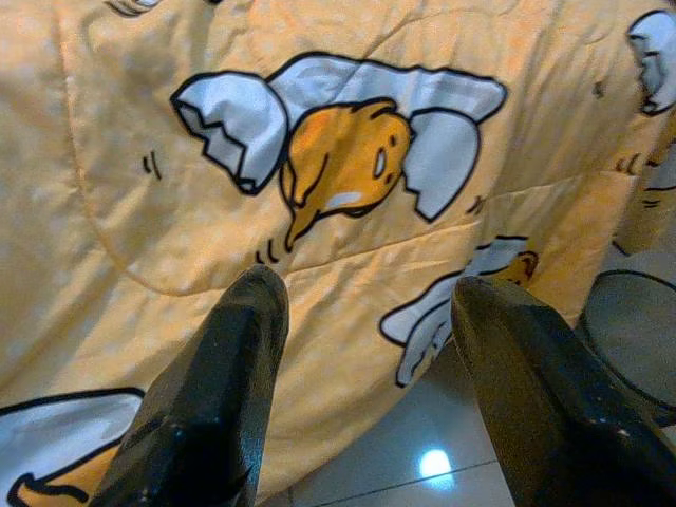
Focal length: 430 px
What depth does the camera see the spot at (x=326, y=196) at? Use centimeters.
42.7 cm.

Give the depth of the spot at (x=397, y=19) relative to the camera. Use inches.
16.7 in.

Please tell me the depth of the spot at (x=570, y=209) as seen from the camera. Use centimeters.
59.3 cm.

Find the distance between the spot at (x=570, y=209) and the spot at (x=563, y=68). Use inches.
8.2 in.

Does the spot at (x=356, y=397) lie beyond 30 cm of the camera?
Yes.

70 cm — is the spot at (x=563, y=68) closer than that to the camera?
Yes.

